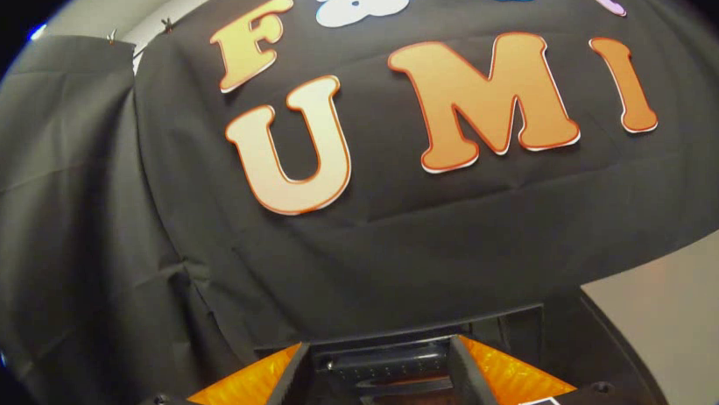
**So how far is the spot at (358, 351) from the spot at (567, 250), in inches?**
About 19.1 inches.

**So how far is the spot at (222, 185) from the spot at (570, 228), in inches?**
About 32.0 inches.

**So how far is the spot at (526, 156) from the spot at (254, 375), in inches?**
About 22.2 inches.

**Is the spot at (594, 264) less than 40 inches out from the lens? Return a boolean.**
True

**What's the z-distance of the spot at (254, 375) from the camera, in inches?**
About 3.8 inches.

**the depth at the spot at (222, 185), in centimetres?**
About 67.4 centimetres.

